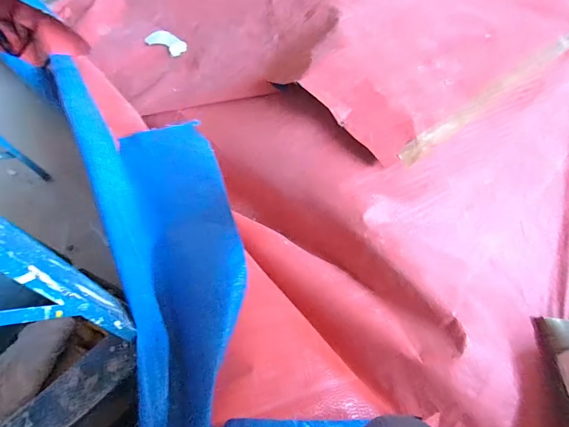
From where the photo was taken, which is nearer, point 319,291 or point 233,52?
point 319,291

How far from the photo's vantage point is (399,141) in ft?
2.72

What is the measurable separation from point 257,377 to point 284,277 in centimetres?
23.6

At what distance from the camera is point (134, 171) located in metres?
0.74

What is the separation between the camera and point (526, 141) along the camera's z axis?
3.121 ft

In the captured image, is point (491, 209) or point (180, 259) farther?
point (491, 209)

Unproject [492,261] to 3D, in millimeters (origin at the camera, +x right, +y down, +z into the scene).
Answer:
(505, 116, 820)

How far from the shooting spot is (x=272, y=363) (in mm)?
572

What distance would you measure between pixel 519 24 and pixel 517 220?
2.347 ft

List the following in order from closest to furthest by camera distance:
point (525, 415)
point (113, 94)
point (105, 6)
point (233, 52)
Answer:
point (525, 415) → point (113, 94) → point (233, 52) → point (105, 6)

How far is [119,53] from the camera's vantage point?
1.25 meters

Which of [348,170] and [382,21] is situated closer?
[348,170]

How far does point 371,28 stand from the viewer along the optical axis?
1003mm

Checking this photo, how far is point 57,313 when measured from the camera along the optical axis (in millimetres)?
379

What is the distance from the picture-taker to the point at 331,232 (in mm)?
818

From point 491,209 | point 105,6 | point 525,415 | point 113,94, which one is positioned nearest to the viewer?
point 525,415

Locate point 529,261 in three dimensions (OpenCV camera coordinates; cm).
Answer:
(62.0, 12.1, 85.6)

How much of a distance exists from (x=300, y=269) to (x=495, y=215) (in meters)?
0.53

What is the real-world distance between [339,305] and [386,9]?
0.92m

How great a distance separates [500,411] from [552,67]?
107.6 cm

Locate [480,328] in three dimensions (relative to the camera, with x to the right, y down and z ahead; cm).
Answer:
(40.4, 23.7, 69.6)

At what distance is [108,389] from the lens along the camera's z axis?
50.9cm

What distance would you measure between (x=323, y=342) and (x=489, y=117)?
2.444 ft
